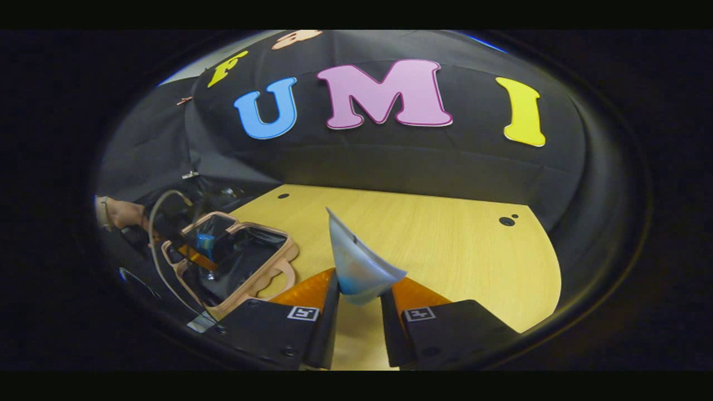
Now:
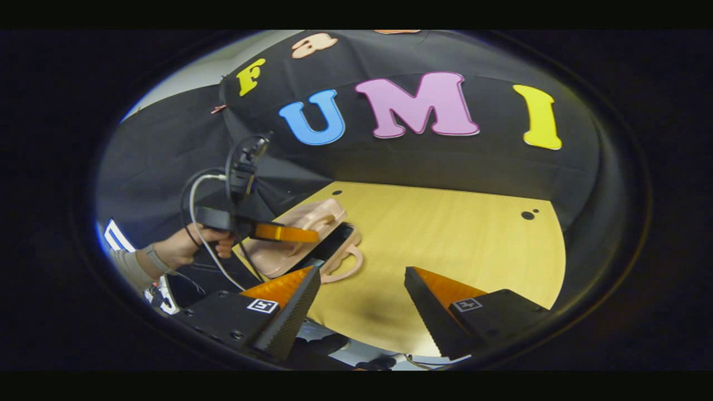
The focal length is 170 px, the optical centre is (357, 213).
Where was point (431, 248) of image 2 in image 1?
[392, 263]
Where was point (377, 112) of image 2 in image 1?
[334, 100]
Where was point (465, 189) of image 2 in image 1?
[433, 192]
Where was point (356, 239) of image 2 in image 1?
[290, 253]
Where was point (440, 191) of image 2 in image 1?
[402, 194]
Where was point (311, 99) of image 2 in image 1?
[268, 88]
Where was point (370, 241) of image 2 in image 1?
[309, 255]
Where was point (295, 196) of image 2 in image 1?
[239, 200]
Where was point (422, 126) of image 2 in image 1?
[384, 114]
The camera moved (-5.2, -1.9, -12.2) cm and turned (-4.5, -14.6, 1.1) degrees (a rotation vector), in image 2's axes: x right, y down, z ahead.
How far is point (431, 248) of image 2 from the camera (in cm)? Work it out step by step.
Same point in image 1: (392, 263)
Lens distortion: too large to triangulate
Depth by eye ≈ 44.7 cm
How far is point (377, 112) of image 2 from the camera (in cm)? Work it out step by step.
Same point in image 1: (334, 100)
Lens distortion: too large to triangulate
Depth by eye ≈ 51.0 cm
